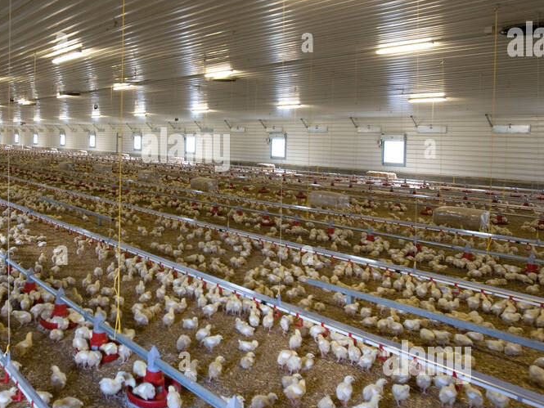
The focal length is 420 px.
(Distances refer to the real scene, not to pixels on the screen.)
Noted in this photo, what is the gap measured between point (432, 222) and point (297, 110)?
11.2 metres

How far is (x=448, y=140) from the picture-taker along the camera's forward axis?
77.5 ft

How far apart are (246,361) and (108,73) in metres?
11.7

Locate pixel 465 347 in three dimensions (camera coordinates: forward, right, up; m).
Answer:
(4.88, 1.88, -1.46)

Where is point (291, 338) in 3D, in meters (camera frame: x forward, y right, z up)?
(4.56, 0.14, -1.39)

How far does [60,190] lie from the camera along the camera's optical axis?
14.4 m

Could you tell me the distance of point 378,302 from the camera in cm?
546

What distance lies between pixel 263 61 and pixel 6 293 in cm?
879

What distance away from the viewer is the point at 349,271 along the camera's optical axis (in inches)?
298

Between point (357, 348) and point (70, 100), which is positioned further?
point (70, 100)

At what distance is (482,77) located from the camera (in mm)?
13752

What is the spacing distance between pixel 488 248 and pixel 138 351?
26.2ft

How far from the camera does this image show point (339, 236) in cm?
1017

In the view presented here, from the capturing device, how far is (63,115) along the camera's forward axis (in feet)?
87.1

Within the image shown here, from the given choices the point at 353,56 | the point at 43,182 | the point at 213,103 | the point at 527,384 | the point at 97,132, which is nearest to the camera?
the point at 527,384

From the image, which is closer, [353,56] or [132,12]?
[132,12]

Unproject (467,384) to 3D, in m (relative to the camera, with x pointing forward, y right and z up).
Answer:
(4.17, 1.61, -1.56)

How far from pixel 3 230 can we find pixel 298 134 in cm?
2072

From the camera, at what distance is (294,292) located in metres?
6.15

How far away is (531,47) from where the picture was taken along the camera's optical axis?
9.78 meters

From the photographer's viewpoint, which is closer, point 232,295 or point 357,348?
point 357,348

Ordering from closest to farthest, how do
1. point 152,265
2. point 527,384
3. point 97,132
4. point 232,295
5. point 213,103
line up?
point 527,384, point 232,295, point 152,265, point 213,103, point 97,132

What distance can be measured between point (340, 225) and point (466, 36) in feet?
16.3
